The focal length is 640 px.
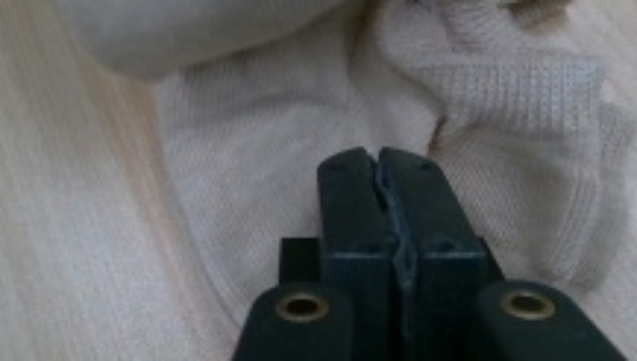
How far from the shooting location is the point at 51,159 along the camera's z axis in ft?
0.423

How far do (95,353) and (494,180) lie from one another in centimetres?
7.6

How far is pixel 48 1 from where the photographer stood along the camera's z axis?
0.141 m

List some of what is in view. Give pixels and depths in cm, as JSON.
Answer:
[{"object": "sock", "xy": [388, 27], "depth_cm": 11.0}]

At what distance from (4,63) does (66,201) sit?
0.120ft

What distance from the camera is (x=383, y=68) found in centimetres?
11.0

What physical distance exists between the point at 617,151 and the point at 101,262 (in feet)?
0.321

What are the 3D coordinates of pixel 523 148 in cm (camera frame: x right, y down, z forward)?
(3.2, -0.5, 9.9)

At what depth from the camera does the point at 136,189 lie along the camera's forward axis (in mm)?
125

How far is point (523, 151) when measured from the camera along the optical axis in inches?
3.90

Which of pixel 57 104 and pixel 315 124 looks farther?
pixel 57 104

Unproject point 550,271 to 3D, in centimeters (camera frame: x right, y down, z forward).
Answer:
(3.6, 1.4, 9.9)

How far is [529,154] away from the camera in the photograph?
3.88 inches

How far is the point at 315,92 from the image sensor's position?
4.44 inches

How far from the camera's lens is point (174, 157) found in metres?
0.114

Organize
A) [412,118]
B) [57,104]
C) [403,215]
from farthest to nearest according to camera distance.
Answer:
[57,104] → [412,118] → [403,215]

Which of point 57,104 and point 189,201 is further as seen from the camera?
point 57,104

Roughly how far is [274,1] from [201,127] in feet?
0.091
